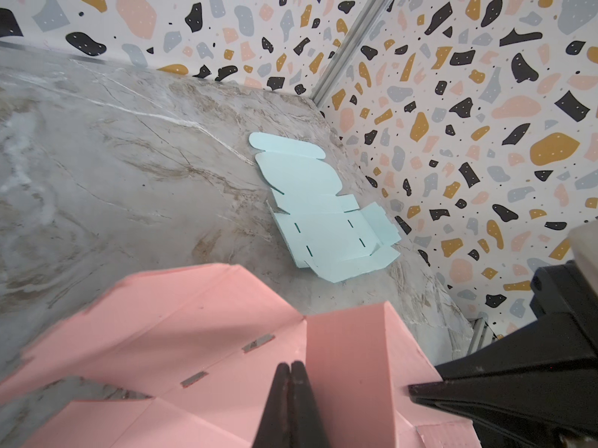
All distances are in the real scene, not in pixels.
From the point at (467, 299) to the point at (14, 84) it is 0.919 m.
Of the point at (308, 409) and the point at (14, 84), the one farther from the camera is the point at (14, 84).
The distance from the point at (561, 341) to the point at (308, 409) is 0.125 m.
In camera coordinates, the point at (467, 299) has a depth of 0.662 m.
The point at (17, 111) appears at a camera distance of 0.278 m.
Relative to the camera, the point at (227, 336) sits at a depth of 0.111 m.
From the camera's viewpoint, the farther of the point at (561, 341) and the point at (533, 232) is the point at (533, 232).
